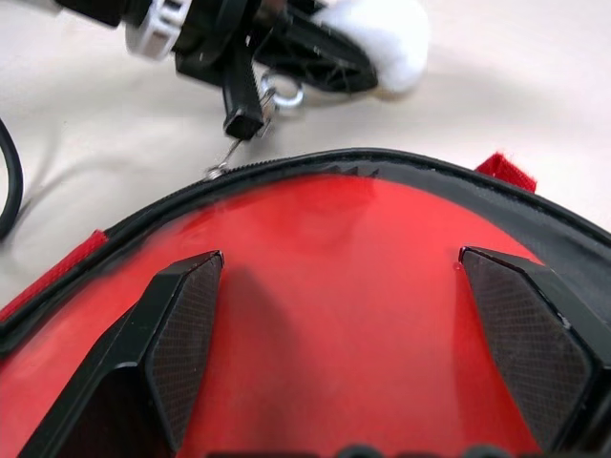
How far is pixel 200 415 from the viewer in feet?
0.271

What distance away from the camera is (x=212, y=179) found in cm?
13.4

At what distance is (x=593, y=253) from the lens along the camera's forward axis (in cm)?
11.4

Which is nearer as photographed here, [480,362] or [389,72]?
[480,362]

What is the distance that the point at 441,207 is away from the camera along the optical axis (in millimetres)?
129

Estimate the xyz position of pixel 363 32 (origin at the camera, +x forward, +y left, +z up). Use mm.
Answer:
(166, -28, 89)

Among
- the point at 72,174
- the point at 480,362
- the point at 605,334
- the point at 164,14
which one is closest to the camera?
the point at 605,334

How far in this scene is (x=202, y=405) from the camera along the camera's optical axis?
0.084 meters

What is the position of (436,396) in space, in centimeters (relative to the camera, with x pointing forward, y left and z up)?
(8.5, -3.1, -3.8)

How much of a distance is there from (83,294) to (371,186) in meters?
0.098

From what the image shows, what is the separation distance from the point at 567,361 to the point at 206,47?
144mm

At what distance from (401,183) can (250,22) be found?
0.085 meters

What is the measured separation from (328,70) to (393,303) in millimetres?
113

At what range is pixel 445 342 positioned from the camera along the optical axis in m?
0.093

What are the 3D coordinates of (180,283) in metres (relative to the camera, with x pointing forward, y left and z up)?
(0.076, 0.025, -0.011)

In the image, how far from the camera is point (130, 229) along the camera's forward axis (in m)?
0.116

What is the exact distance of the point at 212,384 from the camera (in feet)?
0.285

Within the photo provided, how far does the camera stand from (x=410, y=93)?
0.654 ft

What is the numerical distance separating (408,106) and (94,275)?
0.163 meters

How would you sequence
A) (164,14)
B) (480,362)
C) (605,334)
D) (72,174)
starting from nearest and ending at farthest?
(605,334) < (480,362) < (164,14) < (72,174)

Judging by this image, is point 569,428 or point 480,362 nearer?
point 569,428

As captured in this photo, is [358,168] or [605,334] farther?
[358,168]

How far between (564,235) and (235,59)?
0.132 meters
